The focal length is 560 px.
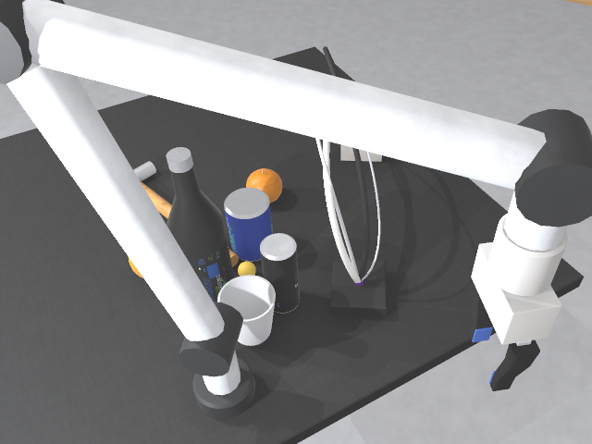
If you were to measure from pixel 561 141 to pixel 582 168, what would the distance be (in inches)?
1.11

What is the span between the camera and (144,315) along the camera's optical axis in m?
0.90

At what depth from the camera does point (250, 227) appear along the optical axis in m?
0.90

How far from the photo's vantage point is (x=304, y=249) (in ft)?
3.21

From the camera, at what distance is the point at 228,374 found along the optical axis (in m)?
0.73

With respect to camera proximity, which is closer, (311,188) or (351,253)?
(351,253)

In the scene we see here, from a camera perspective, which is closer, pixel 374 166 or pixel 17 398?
pixel 17 398

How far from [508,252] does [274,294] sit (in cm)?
40.4

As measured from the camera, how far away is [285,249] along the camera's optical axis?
80.0cm

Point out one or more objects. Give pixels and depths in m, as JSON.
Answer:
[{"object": "can", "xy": [248, 221], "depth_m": 0.892}, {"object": "bottle", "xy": [198, 226], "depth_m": 0.742}, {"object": "cup", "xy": [251, 305], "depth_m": 0.871}]

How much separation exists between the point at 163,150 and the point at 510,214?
87.3 cm

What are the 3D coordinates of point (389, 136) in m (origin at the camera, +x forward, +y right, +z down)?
(0.411, 0.069, -0.063)

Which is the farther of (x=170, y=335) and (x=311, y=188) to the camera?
(x=311, y=188)

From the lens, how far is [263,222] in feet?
2.98

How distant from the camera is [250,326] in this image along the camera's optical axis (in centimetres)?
79.2

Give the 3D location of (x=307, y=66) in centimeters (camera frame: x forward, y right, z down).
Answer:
(141.7, 2.9, -39.4)

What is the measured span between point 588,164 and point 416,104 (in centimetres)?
12.8

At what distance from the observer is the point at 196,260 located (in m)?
0.78
